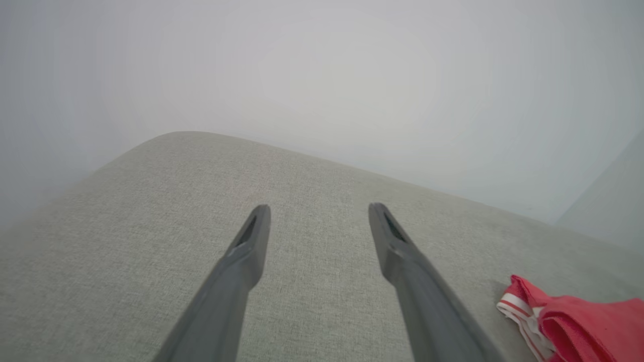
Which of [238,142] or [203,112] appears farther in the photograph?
[203,112]

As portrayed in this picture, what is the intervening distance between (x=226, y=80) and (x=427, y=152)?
1.652 ft

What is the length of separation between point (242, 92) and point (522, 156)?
0.702 meters

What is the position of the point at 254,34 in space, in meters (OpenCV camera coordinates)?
(-0.133, -0.281, 0.497)

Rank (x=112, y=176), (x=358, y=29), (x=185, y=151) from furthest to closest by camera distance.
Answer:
(x=358, y=29)
(x=185, y=151)
(x=112, y=176)

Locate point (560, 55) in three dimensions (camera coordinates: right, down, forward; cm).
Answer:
(50.3, -24.6, 48.9)

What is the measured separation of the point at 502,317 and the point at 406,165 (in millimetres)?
430

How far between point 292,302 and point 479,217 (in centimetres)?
33.3

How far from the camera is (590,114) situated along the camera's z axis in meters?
0.553

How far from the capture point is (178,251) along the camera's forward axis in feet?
0.742

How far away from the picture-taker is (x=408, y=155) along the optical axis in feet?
2.029

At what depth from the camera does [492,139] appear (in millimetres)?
591

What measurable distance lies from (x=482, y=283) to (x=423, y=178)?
0.409 m

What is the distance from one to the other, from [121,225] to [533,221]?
23.73 inches

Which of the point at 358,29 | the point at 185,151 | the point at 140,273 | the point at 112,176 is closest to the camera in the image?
the point at 140,273

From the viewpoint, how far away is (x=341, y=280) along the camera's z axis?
0.233m

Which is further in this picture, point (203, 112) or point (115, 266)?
point (203, 112)

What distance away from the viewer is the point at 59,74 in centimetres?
53.5

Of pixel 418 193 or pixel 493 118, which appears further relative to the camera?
pixel 493 118

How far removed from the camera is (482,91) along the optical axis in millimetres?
536

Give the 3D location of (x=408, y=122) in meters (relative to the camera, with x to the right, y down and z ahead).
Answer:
(0.208, -0.118, 0.577)

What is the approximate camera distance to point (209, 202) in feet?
0.955

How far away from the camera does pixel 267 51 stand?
51.2cm
